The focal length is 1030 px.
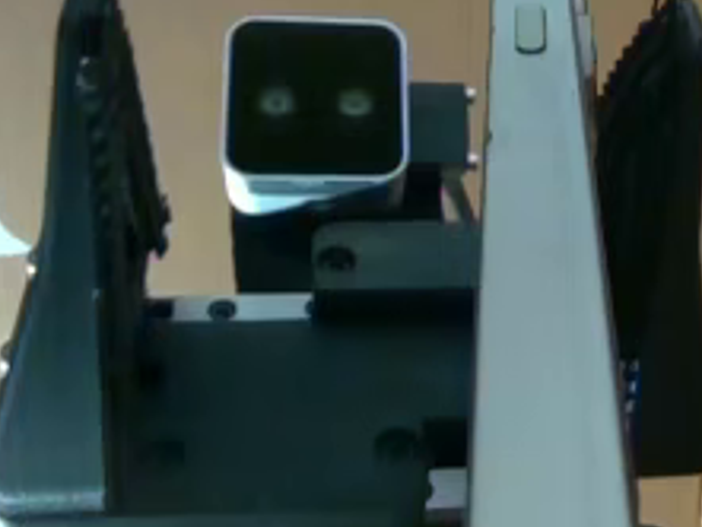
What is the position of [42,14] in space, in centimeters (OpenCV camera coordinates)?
(-21.7, -18.1, 79.0)

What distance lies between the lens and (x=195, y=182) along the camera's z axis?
0.807m

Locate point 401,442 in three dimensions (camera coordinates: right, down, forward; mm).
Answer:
(10, 32, 185)

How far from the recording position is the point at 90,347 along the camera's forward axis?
17.3 centimetres

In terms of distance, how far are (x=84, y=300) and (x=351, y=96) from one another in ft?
0.301

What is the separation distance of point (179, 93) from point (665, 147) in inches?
26.67

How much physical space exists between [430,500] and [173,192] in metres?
0.655

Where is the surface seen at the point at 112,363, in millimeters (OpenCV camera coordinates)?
(-38, 16, 180)

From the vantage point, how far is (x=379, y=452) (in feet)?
0.602

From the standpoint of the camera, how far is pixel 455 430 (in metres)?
0.185

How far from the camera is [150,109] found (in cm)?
79.7

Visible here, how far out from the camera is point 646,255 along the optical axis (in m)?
0.151

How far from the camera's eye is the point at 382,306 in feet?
0.667

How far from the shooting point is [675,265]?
15.1 centimetres

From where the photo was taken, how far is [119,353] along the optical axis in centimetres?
18.2
